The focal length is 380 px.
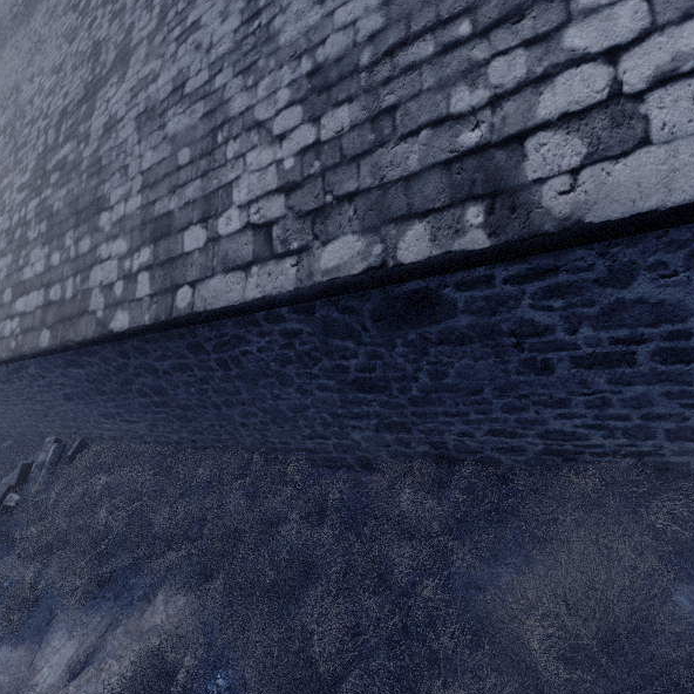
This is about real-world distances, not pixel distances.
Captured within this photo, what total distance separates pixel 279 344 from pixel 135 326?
1700mm

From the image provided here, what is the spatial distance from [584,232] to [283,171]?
2380 mm

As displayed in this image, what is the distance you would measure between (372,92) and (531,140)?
131 centimetres

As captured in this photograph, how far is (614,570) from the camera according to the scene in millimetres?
2902

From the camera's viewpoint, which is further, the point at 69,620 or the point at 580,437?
the point at 69,620

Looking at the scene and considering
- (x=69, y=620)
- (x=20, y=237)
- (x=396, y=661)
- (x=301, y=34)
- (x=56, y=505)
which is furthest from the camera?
(x=56, y=505)

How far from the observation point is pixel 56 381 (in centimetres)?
667

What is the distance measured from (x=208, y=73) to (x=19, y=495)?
909 cm

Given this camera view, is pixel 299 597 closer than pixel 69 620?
Yes

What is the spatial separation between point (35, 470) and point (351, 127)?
9544mm

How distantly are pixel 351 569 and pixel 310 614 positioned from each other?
550mm

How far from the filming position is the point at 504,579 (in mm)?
3030

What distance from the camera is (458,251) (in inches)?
90.3

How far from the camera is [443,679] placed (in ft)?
9.33

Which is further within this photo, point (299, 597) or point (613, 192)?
point (299, 597)

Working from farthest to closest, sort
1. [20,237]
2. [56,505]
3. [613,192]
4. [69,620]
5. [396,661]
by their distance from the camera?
[56,505]
[20,237]
[69,620]
[396,661]
[613,192]

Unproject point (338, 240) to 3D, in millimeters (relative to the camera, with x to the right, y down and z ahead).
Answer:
(-64, -801, 2819)

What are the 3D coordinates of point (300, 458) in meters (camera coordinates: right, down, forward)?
(-0.65, 1.59, 5.36)

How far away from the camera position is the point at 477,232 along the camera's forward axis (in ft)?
7.38

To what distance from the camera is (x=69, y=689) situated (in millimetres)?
4307

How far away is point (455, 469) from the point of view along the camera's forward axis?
13.3 feet

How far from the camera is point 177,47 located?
14.3 feet

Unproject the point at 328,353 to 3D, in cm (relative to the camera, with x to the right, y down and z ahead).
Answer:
(-17, 6, 365)
